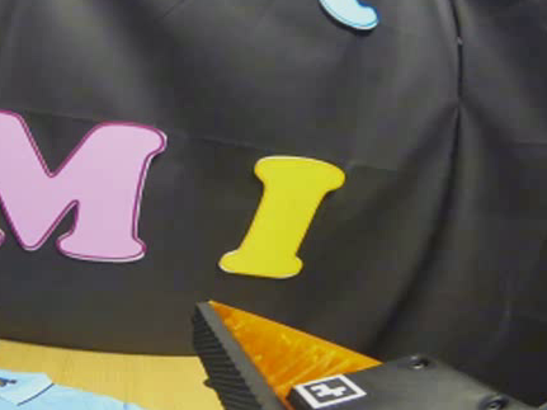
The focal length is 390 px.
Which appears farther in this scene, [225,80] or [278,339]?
[225,80]

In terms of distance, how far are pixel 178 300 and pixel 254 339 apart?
2.021ft

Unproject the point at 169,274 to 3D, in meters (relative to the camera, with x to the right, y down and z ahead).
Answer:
(-0.181, 0.143, 0.666)

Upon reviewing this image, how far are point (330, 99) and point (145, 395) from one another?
0.697 metres

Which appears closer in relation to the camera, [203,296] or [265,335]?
[265,335]

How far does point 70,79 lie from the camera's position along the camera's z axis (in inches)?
18.66

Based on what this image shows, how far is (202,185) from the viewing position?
633 millimetres

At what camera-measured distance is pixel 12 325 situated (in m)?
0.569

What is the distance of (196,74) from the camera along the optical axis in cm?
56.7

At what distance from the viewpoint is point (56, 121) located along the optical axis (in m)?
0.485

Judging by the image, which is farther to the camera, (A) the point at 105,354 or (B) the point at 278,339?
(A) the point at 105,354

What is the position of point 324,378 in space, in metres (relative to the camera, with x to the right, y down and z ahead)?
(0.020, 0.051, 0.092)

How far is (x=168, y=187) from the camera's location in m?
0.606

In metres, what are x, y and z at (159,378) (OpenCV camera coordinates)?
(-0.184, 0.398, 0.672)

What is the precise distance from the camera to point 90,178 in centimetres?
54.0

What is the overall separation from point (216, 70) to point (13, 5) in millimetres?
341

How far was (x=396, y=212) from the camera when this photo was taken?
863 mm

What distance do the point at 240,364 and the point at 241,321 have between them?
0.032m

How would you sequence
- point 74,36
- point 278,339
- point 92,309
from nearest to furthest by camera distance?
point 278,339 < point 74,36 < point 92,309

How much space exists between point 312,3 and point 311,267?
1.895ft

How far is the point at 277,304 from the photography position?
80.1cm

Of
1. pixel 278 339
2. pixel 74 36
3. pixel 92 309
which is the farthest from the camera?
pixel 92 309

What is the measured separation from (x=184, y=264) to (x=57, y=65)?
1.436ft
